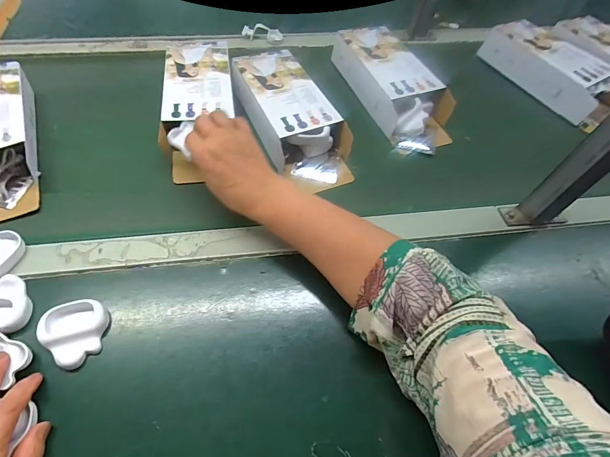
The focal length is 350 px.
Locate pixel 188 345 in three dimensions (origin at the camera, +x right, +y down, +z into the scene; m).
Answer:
(-0.119, 0.118, 0.342)

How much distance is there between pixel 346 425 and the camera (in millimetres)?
325

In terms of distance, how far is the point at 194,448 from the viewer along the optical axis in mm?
296

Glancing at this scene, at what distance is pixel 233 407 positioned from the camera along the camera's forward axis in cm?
31.6

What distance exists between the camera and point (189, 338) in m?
0.346

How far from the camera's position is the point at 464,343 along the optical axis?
0.917 ft

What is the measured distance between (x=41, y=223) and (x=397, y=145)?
1.585 feet

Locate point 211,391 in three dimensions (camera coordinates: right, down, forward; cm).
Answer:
(-9.0, 15.5, 32.2)

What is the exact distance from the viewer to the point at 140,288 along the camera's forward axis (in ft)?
1.201

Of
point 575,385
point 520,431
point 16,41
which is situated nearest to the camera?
point 520,431

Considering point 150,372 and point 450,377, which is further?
point 150,372

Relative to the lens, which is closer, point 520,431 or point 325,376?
point 520,431

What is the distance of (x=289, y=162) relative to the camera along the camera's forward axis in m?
0.480

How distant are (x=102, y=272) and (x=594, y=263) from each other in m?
0.564

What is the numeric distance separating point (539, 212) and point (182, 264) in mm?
423

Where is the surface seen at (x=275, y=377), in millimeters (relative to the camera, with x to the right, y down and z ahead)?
(-30, 146, 337)

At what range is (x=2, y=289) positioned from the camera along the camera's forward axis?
1.110 ft

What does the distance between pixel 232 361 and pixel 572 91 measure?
60.2 centimetres

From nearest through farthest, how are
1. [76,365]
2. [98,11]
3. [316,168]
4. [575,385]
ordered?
1. [575,385]
2. [76,365]
3. [316,168]
4. [98,11]

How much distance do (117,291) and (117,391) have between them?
102mm

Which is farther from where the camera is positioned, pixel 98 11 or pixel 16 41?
pixel 98 11

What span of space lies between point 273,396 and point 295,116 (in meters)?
0.339

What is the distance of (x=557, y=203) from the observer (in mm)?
421
